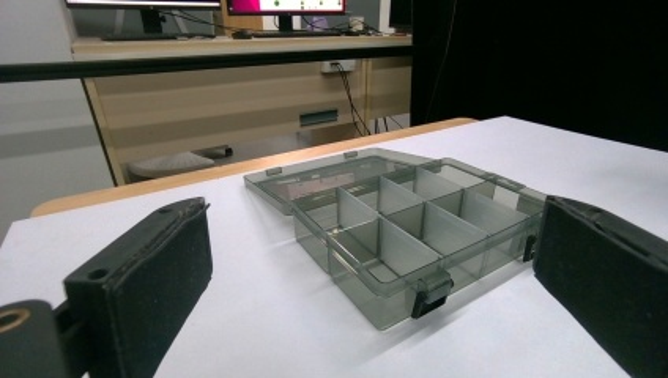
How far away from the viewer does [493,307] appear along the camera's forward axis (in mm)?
234

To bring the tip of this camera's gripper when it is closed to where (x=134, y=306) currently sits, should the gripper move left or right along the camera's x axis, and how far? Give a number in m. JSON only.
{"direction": "left", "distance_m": 0.045}

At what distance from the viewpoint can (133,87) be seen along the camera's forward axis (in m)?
1.174

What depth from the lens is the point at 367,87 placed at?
165.4 centimetres

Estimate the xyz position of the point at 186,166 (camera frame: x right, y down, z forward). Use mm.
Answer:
(-768, -120, 1776)

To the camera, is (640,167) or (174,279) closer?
(174,279)

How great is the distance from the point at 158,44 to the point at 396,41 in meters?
1.001

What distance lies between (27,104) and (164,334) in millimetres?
1334

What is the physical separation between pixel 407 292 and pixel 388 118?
1.727 metres

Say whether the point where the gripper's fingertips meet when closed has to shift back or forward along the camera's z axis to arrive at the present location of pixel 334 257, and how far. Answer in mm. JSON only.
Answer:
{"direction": "forward", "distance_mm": 124}

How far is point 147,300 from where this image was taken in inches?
2.53

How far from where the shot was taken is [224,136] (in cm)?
141.5

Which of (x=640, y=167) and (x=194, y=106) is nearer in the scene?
(x=640, y=167)

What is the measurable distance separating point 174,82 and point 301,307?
4.048ft

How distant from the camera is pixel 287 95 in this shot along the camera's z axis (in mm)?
1476

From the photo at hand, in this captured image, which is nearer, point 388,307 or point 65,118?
point 388,307

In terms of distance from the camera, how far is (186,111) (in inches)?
51.04

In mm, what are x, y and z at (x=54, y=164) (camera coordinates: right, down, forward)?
(-919, -81, 1112)

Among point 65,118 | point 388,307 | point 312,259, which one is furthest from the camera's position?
point 65,118

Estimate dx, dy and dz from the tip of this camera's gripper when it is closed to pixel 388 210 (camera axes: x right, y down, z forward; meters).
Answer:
(0.043, 0.013, 0.221)

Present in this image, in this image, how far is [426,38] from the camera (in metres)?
1.538

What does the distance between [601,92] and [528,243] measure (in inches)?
39.51

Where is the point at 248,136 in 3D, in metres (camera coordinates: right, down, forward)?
(-0.370, -0.228, 1.468)

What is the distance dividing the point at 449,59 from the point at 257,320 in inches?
59.65

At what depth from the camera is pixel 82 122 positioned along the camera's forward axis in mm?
1113

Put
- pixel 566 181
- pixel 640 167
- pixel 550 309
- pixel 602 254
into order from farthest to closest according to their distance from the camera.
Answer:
pixel 640 167 → pixel 566 181 → pixel 550 309 → pixel 602 254

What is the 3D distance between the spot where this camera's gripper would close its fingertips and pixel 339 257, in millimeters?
123
